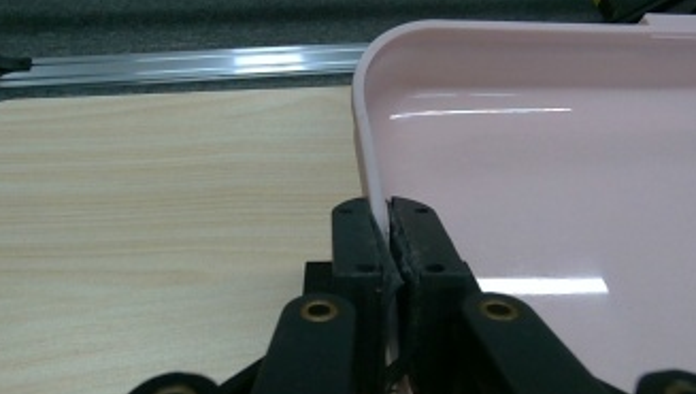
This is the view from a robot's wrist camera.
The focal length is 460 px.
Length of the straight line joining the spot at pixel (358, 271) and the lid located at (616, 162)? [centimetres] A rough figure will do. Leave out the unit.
16
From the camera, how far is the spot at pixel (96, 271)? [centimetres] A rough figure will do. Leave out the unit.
22
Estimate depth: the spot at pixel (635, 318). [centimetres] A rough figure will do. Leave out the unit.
17
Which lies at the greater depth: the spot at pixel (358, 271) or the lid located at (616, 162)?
lid located at (616, 162)
